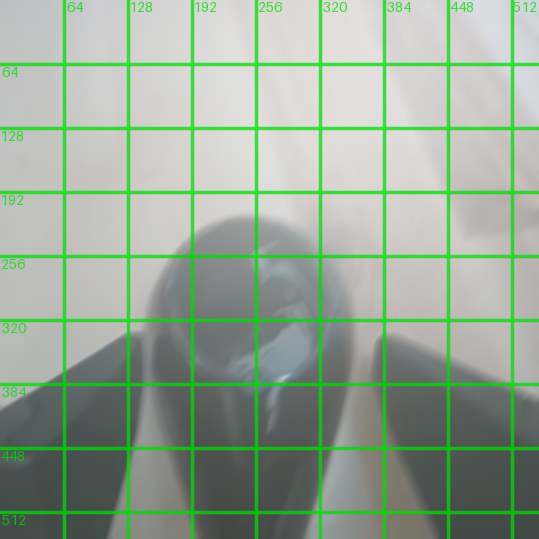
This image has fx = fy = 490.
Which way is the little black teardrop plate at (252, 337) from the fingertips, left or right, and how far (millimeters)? left by 3 mm
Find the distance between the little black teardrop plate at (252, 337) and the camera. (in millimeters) 99 mm
